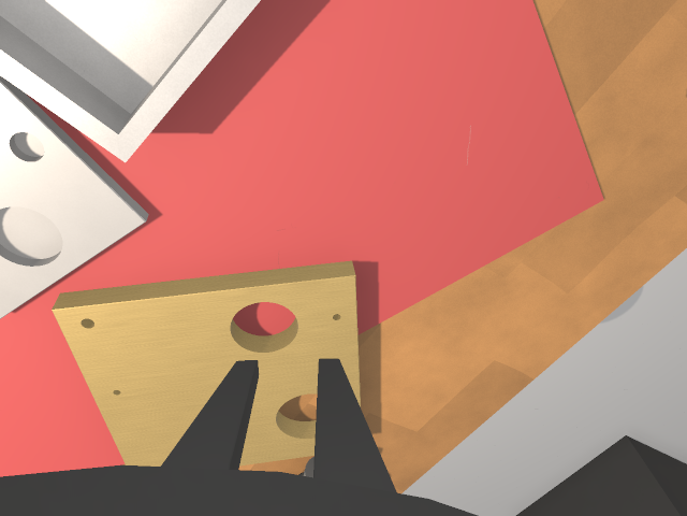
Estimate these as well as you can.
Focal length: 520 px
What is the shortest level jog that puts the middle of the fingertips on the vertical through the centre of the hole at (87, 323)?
About 165mm.
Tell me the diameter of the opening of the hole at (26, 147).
About 15mm.
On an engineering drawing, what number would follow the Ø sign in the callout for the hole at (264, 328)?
About 40mm.
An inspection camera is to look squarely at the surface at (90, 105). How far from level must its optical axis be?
About 0°.
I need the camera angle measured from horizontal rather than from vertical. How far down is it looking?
About 55°.
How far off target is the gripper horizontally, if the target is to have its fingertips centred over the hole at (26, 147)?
About 117mm.
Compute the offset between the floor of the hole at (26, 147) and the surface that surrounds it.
About 6mm.
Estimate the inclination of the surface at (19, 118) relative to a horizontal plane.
About 0°.
